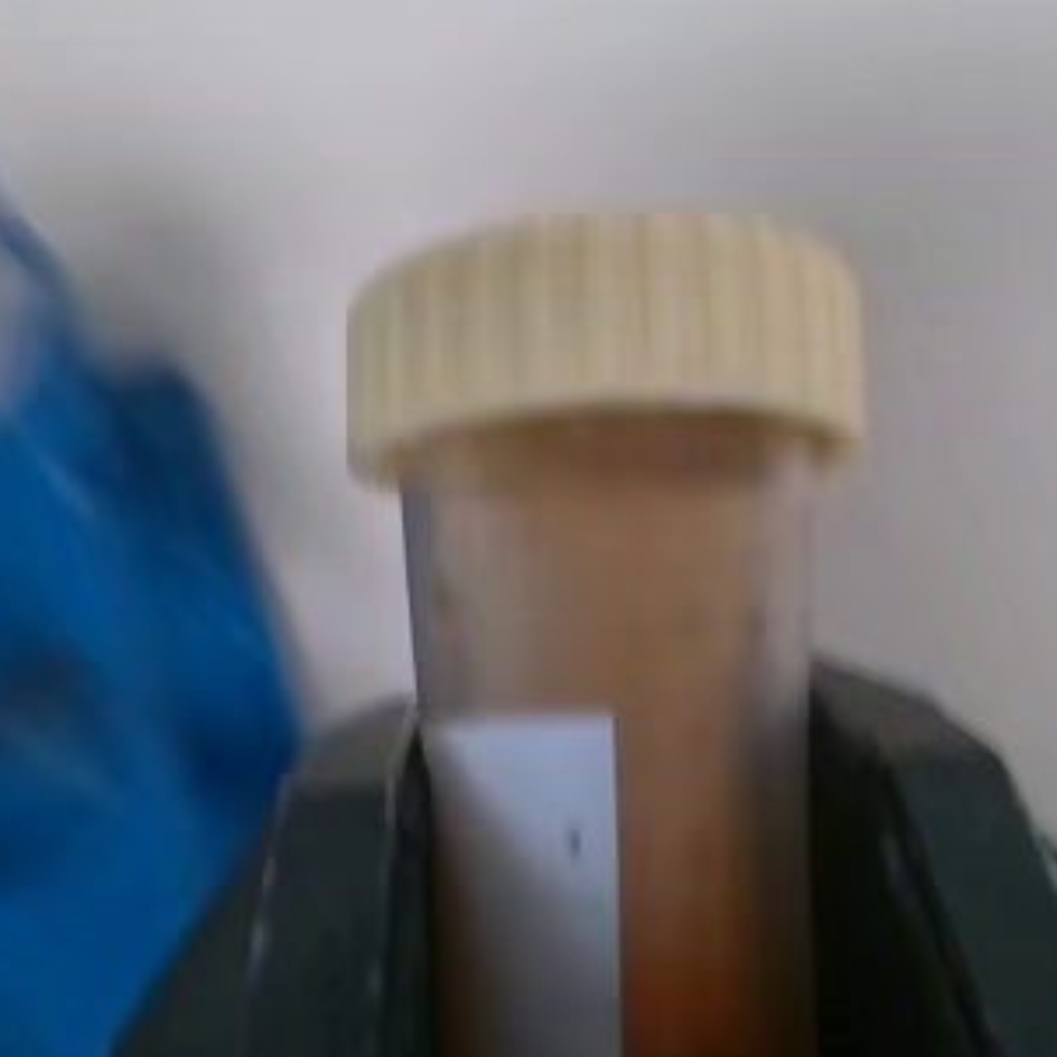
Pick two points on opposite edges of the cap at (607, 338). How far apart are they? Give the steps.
True size: about 3.1 cm
Edge pixels: (351, 357), (857, 321)
Size in pixels = sqrt((857 - 351)^2 + (357 - 321)^2) = 507 px
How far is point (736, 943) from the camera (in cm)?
7.8
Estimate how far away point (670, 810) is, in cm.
7.7
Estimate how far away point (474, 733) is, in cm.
8.1
